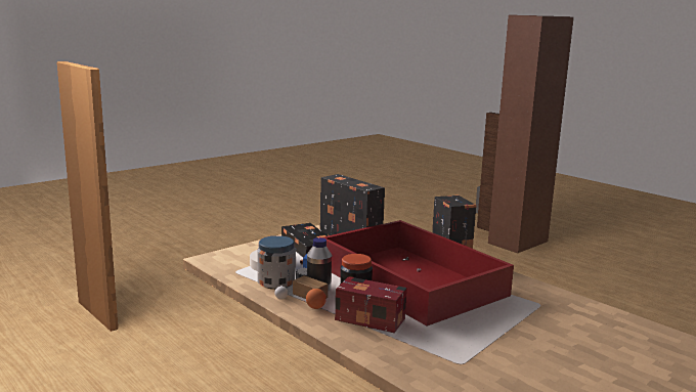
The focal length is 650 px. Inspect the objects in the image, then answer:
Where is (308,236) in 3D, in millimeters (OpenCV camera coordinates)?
(-102, 108, 1694)

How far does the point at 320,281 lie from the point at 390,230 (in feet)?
1.13

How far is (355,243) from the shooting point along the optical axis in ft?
5.39

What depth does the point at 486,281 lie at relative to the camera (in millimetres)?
1396

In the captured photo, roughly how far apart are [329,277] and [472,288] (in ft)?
1.04

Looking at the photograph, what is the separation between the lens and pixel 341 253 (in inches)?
59.75

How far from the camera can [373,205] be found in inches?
65.62

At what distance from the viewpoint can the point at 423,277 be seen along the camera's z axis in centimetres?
154.2

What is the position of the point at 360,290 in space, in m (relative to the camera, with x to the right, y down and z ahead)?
(0.026, 0.189, 1.301)

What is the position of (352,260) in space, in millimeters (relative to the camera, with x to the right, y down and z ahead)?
(10, 139, 1388)

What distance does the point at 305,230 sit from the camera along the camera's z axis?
174.1 centimetres

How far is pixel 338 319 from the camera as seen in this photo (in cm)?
132.1

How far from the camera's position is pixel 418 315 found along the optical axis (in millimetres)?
1328

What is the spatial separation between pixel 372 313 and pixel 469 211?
44.3cm

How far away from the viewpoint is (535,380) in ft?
3.71

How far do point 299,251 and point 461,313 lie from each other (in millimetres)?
484

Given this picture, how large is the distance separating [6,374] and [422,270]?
1903 mm

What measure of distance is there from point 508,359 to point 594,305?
347mm
